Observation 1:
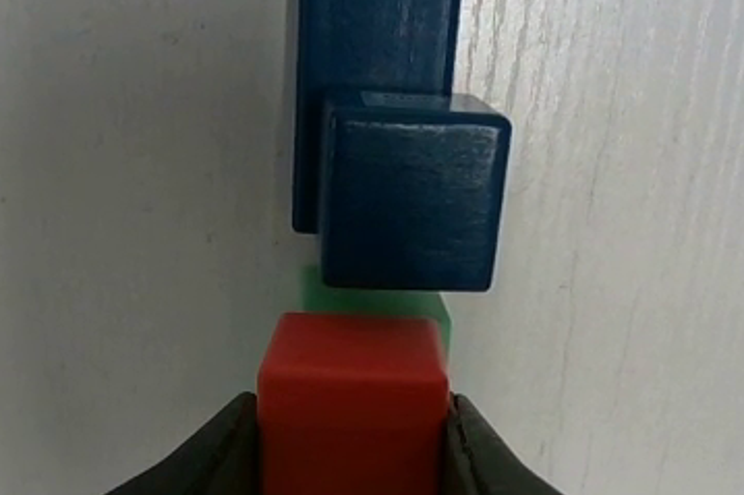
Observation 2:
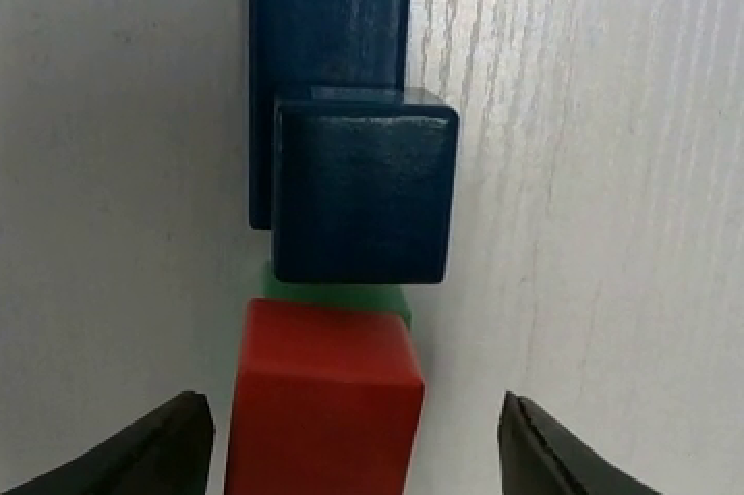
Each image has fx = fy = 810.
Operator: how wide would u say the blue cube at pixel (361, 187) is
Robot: roughly 3 centimetres
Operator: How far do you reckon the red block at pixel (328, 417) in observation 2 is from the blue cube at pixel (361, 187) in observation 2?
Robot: Roughly 4 centimetres in a straight line.
